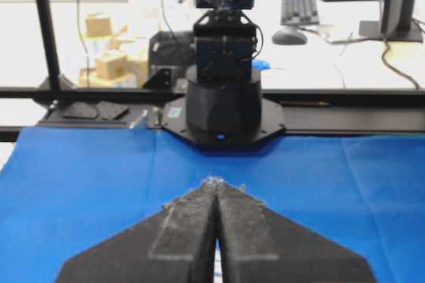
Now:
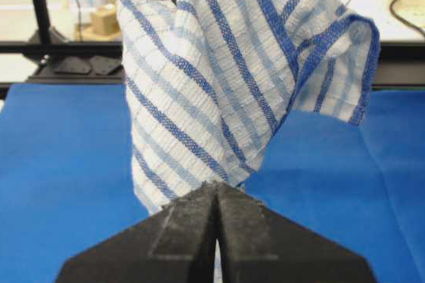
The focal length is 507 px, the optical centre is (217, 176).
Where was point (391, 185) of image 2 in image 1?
[382, 226]
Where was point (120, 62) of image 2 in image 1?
[126, 107]
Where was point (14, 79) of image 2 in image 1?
[25, 123]
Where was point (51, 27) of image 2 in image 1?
[61, 74]
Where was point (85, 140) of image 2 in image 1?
[91, 182]
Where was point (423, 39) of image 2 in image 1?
[413, 87]
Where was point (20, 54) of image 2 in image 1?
[31, 99]
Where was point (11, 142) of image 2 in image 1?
[21, 183]
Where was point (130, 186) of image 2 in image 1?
hidden
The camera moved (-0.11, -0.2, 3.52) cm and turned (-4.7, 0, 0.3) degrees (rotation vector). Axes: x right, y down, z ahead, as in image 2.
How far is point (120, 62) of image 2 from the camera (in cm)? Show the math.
Same point in image 1: (126, 107)
Lens distortion: small
Corrected for the turn = (126, 107) rotated by (4.7, 0, -0.3) degrees = (124, 65)
Shift in x = 124 - 120 = 4 px, too small to triangulate
Depth by eye ≈ 94.8 cm
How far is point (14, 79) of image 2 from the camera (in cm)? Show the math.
Same point in image 1: (25, 123)
Lens distortion: small
Corrected for the turn = (25, 123) rotated by (4.7, 0, -0.3) degrees = (22, 82)
Shift in x = 22 - 14 = 8 px, too small to triangulate
Depth by eye ≈ 93.0 cm
